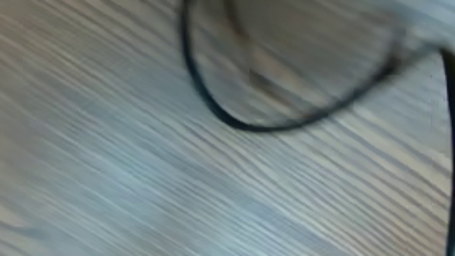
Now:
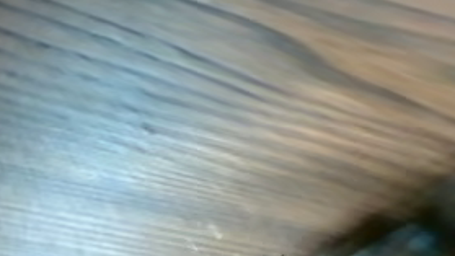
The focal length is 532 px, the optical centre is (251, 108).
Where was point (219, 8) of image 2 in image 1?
out of view
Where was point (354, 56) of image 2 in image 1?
out of view
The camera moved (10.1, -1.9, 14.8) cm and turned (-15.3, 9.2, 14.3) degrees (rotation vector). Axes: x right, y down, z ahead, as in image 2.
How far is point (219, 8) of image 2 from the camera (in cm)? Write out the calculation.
In image 1: out of view, so can't triangulate
Depth ≈ 13.1 cm
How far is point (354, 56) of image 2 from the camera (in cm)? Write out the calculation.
In image 1: out of view, so can't triangulate
Depth ≈ 14.4 cm
